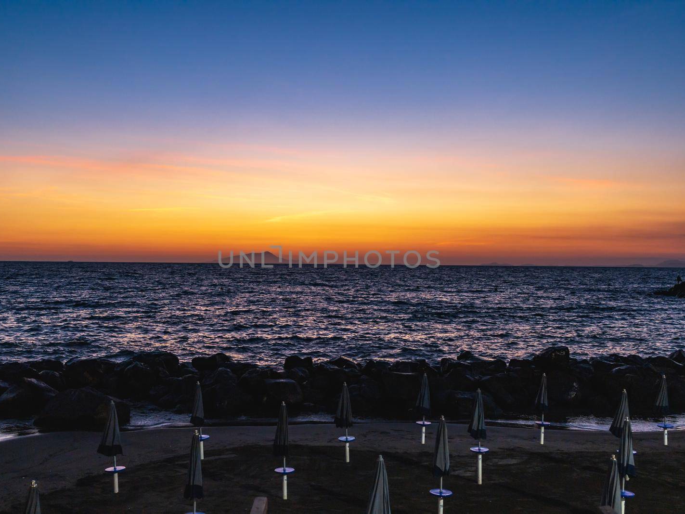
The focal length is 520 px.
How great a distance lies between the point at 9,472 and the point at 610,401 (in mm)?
20637

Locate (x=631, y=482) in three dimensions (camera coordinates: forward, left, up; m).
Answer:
(12.29, -6.74, -5.28)

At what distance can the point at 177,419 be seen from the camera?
18654 millimetres

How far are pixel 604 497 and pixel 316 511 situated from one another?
17.5 feet

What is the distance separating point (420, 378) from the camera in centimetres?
2088

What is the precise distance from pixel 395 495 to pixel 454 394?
8938 mm

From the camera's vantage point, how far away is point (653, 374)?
876 inches

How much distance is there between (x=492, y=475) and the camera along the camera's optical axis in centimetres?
1255

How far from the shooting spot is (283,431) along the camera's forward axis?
35.5 feet

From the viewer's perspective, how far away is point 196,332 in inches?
1763

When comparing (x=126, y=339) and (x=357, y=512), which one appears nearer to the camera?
(x=357, y=512)

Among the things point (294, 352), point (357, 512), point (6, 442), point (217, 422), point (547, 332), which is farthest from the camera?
point (547, 332)

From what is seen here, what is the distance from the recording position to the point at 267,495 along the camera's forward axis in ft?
36.6

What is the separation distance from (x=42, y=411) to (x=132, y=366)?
6.53m

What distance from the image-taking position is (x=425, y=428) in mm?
16237

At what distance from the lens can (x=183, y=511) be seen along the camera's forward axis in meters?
10.4

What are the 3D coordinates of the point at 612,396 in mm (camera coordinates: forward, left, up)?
(21251, -10888, -5658)

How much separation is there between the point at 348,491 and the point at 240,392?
8856 mm

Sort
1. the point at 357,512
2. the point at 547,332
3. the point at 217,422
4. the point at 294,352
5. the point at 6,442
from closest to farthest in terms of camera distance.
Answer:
the point at 357,512 < the point at 6,442 < the point at 217,422 < the point at 294,352 < the point at 547,332

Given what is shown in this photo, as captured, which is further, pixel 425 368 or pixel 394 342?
pixel 394 342

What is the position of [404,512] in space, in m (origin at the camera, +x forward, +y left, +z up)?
(10.47, -1.24, -5.15)

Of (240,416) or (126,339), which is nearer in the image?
(240,416)

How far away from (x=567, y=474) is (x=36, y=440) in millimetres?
14677
